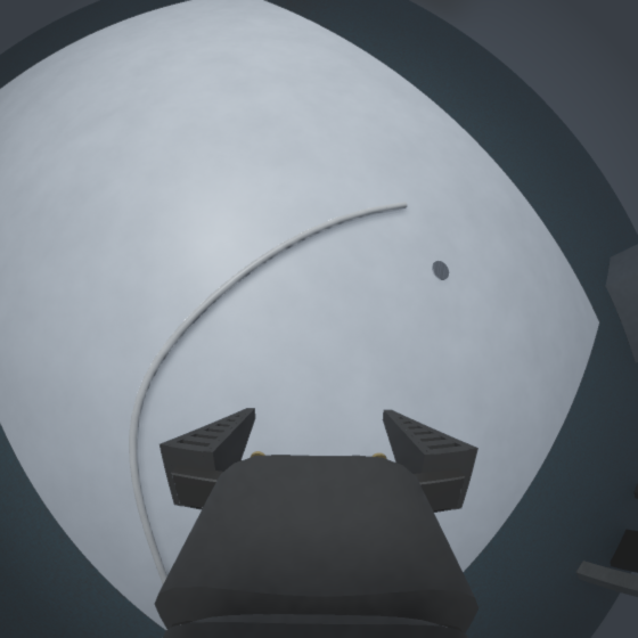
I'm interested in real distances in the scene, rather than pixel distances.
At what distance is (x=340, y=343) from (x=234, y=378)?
85 millimetres

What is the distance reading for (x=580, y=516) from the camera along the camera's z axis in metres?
0.935

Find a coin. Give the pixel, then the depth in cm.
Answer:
[440, 270], 26.7 cm

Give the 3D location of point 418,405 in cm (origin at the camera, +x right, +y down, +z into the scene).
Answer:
(8.4, 7.2, 23.1)

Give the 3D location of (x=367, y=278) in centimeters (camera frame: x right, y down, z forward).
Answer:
(4.1, -3.5, 24.8)

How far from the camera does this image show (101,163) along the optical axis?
0.713ft

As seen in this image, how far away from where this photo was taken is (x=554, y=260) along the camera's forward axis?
33.3 cm

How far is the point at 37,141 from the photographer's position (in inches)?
7.95

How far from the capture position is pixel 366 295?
0.800 feet

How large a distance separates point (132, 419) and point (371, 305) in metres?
0.208

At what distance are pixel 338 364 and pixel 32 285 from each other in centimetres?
28.7

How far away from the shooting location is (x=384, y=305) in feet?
0.806

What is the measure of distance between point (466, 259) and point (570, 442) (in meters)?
1.485

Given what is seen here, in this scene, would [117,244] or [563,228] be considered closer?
[117,244]

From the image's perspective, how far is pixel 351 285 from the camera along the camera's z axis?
0.243 meters

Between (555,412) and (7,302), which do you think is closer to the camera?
(7,302)

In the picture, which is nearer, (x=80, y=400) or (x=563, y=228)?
(x=80, y=400)

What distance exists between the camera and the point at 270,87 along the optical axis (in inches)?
11.36
